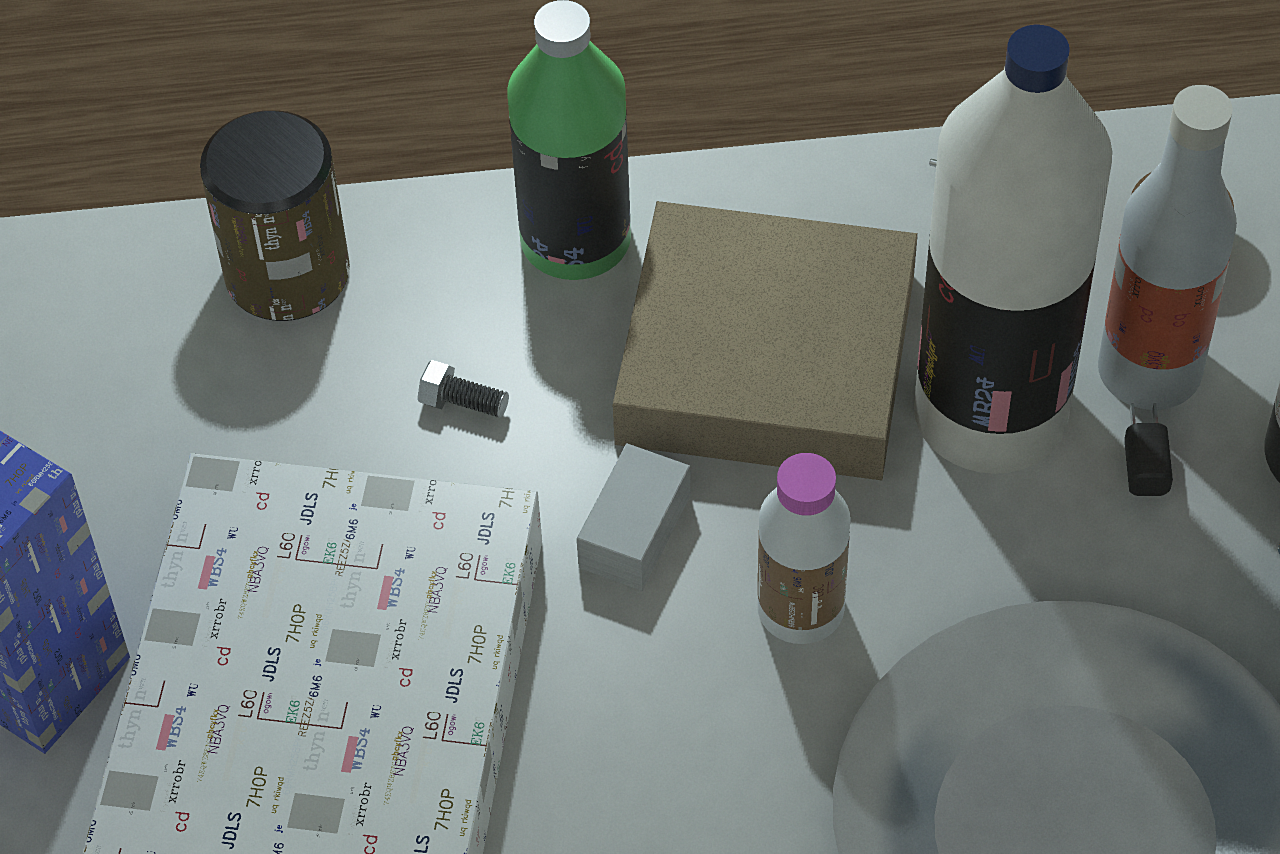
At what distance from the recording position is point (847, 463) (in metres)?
1.72

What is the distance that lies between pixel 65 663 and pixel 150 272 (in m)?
0.30

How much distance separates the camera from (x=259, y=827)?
1558 mm

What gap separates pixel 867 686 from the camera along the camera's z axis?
165.6 cm

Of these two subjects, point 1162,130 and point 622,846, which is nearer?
point 622,846

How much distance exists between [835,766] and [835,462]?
0.18m

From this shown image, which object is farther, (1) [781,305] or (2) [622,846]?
(1) [781,305]

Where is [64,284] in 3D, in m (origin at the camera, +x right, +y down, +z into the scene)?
(-0.339, -0.084, 1.817)

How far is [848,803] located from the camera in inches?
62.73

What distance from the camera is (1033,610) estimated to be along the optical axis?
1.65 metres

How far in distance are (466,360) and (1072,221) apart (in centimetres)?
39.9

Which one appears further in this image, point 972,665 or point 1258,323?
point 1258,323

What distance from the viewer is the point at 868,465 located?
1.72m

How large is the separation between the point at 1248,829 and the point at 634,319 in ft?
1.45

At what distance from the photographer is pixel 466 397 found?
1.75 meters

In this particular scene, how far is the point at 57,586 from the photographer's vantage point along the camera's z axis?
61.62 inches

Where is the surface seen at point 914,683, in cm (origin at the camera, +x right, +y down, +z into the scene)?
(14.6, 13.6, 163.5)

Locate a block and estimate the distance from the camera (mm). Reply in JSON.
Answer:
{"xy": [633, 517], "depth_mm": 1681}
